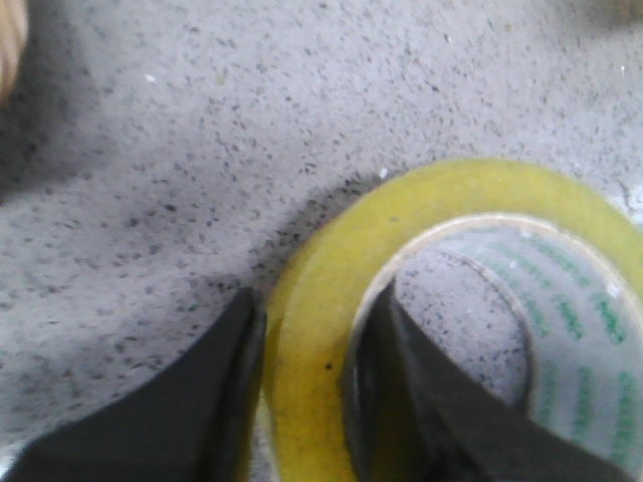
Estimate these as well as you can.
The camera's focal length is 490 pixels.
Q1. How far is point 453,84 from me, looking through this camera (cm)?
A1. Approx. 18.1 centimeters

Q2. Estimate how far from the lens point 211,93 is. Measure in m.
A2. Approx. 0.159 meters

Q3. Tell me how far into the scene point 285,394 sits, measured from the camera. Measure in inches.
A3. Approx. 4.3 inches

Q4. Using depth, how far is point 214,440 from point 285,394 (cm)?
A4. Approx. 4.3 centimeters

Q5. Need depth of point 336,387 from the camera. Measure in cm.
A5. Approx. 11.0 centimeters

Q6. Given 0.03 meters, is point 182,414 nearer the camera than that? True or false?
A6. False

